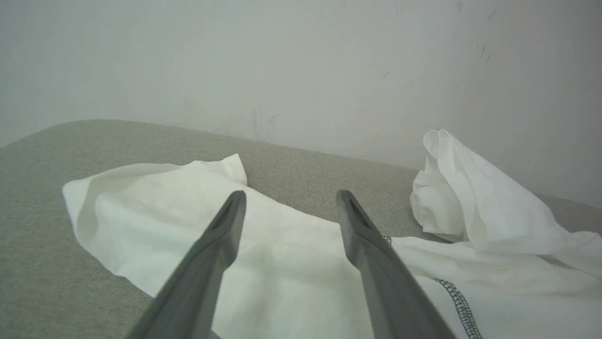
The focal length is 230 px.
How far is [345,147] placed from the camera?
20.31 inches

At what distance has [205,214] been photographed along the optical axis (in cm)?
17.8

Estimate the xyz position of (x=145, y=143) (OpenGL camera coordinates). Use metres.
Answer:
(-0.198, 0.026, -0.292)

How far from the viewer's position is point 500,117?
18.75 inches

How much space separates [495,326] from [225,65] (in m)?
0.488

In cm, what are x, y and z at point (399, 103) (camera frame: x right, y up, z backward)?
(19.8, 12.0, -46.3)

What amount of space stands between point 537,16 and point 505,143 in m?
0.254

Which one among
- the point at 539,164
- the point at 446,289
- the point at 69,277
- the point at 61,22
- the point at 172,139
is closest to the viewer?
the point at 69,277

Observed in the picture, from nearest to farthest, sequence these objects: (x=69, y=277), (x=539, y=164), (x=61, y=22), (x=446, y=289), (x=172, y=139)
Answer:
1. (x=69, y=277)
2. (x=446, y=289)
3. (x=172, y=139)
4. (x=61, y=22)
5. (x=539, y=164)

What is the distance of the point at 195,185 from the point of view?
19.7 cm

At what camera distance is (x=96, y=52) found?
1.352ft

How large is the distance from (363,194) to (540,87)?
0.481 metres

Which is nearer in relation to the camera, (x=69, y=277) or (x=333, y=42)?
(x=69, y=277)

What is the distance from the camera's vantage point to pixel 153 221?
0.483 ft

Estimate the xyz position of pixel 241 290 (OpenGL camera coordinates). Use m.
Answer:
(-0.037, -0.081, -0.146)

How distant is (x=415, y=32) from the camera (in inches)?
15.62

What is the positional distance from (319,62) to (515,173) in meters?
0.549

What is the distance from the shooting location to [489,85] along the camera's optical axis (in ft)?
1.448

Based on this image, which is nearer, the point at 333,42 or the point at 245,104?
the point at 333,42

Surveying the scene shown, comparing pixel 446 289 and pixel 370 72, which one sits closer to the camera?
pixel 446 289

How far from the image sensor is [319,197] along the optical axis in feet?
0.805

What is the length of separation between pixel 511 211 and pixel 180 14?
0.507 metres

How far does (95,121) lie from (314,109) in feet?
1.200
